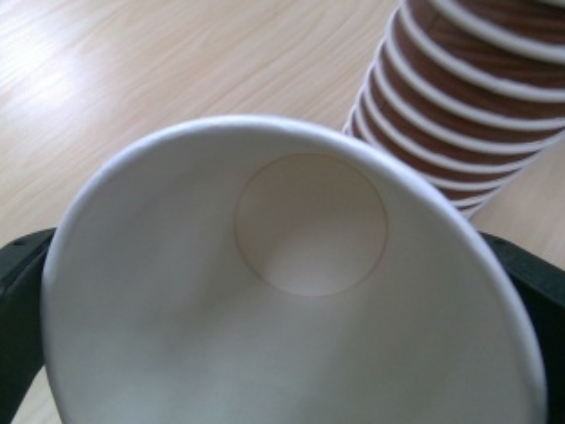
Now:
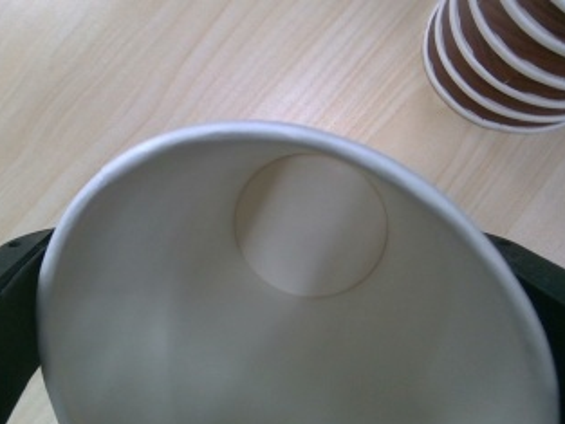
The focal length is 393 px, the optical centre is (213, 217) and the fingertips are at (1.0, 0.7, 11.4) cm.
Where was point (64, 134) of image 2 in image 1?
[25, 216]
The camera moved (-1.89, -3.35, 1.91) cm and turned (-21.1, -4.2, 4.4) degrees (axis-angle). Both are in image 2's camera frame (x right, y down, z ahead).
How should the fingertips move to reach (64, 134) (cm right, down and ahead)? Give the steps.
Same point in image 1: (25, 216)
Lens distortion: small
Without the rotation = (25, 216) rotated by (21.1, 4.2, -4.4) degrees = (44, 81)
Shift in y = 81 − 134 = -53 px
Pixels from centre = 81 − 217 = -136 px
Depth = (focal length × move down − pixels from centre × move ahead) / shift = (393 × (-3.35) − (-136) × 1.91) / (-53) = (-1316.55 − (-259.76)) / (-53) = -1056.79 / (-53) = 19.9 cm
Right of the camera = (x − centre x) × depth / focal length = (64 − 213) × 19.9 / 393 = -7.5 cm
Down from the camera = (y − centre y) × depth / focal length = (134 − 217) × 19.9 / 393 = -4.2 cm
Offset = (right, down, depth) − fingertips = (-7.5, -4.2, 19.9) − (1.0, 0.7, 11.4) = (-8.5, -4.9, 8.5) cm
Between the fingers? no
